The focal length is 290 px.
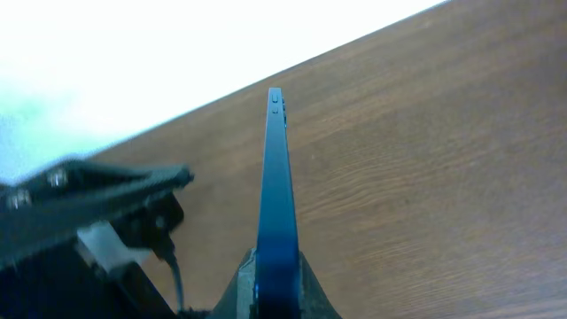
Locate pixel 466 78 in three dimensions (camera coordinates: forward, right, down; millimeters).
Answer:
(361, 235, -101)

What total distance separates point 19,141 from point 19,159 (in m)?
0.06

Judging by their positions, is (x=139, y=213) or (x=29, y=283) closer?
(x=29, y=283)

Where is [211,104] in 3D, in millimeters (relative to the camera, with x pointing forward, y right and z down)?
(491, -119, -93)

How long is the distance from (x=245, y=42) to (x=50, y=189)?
340 mm

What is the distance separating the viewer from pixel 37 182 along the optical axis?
134 mm

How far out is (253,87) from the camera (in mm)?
477

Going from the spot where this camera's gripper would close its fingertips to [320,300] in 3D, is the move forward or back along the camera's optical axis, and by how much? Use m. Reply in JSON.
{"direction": "back", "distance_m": 0.034}

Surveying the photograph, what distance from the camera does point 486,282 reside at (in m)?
0.26

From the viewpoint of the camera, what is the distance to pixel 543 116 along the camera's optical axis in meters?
0.31

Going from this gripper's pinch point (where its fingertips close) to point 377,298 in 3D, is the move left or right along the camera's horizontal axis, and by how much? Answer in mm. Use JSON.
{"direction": "right", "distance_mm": 97}

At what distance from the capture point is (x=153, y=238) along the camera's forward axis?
213mm

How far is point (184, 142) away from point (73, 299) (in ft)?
1.13

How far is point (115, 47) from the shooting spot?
0.38m

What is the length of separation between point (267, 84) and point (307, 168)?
0.565 feet

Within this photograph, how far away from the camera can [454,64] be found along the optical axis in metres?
0.38

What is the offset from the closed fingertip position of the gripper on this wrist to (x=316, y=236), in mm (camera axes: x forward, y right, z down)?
(239, 42, 55)

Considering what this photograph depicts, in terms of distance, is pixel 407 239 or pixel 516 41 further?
pixel 516 41

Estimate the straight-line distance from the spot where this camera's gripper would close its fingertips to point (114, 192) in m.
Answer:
0.07

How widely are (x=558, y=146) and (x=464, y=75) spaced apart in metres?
0.13

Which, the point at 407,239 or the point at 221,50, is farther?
the point at 221,50

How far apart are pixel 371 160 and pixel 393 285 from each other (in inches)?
5.56

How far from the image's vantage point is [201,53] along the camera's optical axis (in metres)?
0.41

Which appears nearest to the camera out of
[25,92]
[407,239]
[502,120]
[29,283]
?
[29,283]

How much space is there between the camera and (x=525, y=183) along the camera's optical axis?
0.29m

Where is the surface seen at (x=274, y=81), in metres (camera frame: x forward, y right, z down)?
(0.467, -0.011, -0.126)

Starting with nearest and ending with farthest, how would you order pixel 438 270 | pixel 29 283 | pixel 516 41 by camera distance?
pixel 29 283 < pixel 438 270 < pixel 516 41
